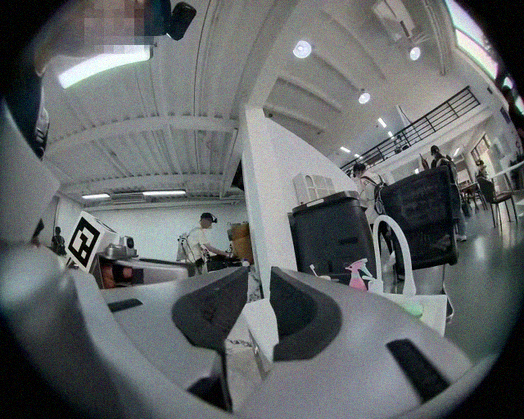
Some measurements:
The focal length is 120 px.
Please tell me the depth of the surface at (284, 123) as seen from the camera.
4.89 m
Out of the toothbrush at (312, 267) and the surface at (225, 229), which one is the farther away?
the surface at (225, 229)
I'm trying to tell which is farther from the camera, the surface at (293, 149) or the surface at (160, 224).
the surface at (160, 224)
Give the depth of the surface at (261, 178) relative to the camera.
1.01 m
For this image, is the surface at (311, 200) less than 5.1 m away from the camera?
yes
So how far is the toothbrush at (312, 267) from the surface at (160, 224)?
4.75 m
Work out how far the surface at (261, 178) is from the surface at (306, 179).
1.52 m
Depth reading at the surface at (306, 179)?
2.25 m
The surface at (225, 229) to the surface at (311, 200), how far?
3.21 m
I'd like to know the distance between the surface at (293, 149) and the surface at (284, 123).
3.27 m
